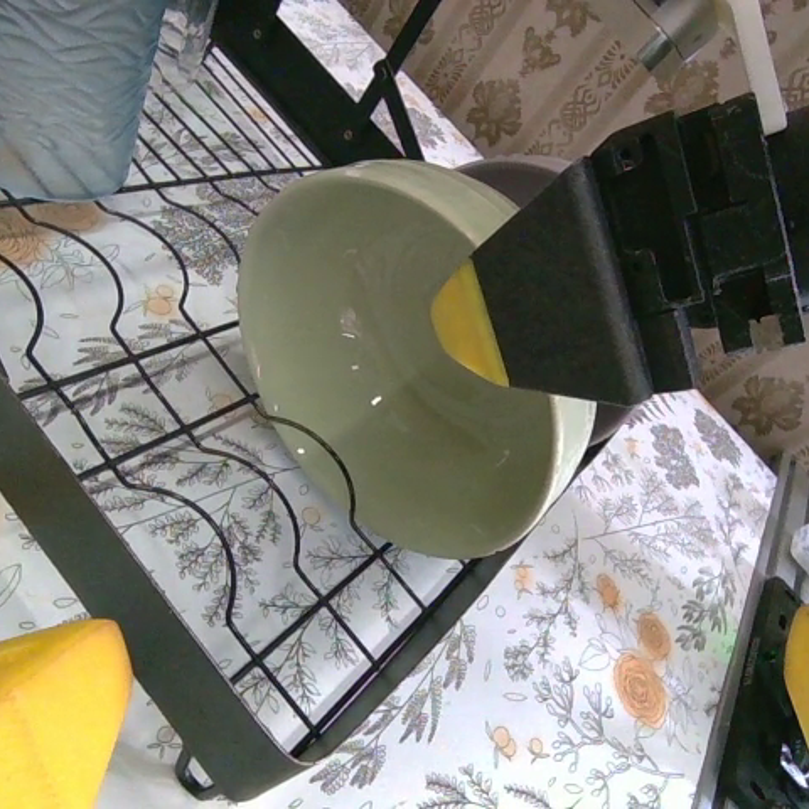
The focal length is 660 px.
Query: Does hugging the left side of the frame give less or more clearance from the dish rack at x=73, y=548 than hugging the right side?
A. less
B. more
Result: A.
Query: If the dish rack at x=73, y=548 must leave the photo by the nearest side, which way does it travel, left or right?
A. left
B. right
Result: A.
